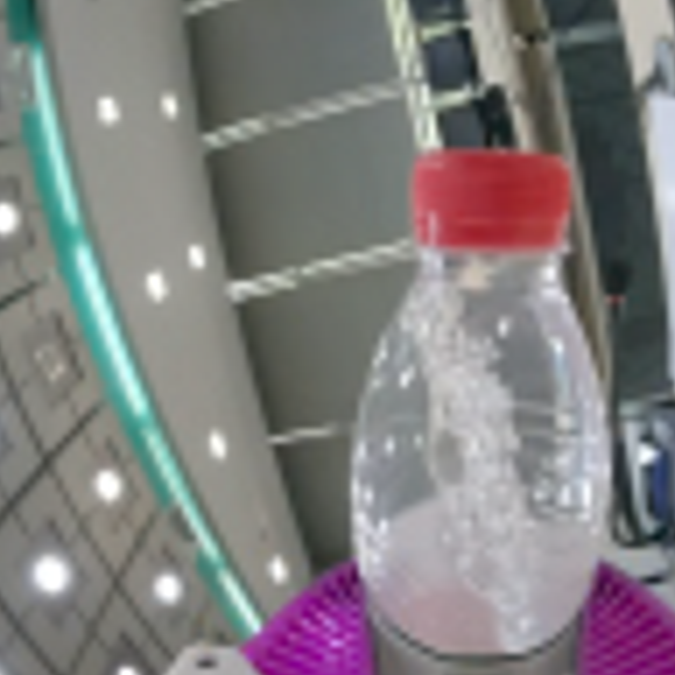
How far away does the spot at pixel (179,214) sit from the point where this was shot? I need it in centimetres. It's roughly 449.9 cm from the lens.
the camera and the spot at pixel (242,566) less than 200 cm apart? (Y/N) N.
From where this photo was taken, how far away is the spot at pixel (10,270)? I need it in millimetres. Roughly 2625 mm.
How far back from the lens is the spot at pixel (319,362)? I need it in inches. 207.7 in, roughly.
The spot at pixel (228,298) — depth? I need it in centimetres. Looks like 515.9 cm.
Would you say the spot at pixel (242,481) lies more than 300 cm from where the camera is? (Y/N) Y.
